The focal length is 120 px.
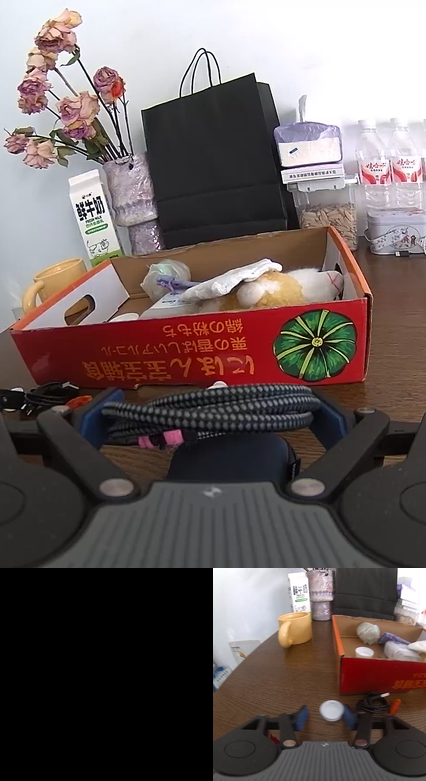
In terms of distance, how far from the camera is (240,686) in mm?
217

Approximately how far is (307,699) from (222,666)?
1.559 meters

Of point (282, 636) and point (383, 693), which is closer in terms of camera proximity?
point (383, 693)

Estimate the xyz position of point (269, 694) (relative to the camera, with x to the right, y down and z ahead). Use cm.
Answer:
(-8.7, 3.4, 19.8)

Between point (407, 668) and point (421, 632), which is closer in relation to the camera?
point (407, 668)

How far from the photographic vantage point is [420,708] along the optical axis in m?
0.150

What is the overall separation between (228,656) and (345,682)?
1340 mm

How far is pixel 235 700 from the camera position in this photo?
189 millimetres

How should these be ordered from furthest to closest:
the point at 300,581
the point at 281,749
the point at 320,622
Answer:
the point at 320,622
the point at 300,581
the point at 281,749

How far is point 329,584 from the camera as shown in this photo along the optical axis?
0.401 m

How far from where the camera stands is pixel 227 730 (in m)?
0.139

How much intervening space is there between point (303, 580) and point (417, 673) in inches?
19.04

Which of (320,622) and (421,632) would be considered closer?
(421,632)

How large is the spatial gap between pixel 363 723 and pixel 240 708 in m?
0.196

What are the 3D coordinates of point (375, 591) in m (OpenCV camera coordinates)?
(0.215, -0.336, 0.366)

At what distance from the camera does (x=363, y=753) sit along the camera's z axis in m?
0.047

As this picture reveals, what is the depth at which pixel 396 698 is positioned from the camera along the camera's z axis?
0.562 ft

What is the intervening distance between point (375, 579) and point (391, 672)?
433 mm

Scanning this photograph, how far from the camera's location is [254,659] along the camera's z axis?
0.293 meters

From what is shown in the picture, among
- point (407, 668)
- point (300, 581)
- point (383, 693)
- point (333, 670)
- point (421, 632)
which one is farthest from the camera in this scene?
point (300, 581)

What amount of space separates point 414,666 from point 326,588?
1.472 feet

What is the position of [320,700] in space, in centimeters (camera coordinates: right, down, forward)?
(0.1, 4.0, 18.4)

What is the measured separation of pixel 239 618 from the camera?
71.4 centimetres
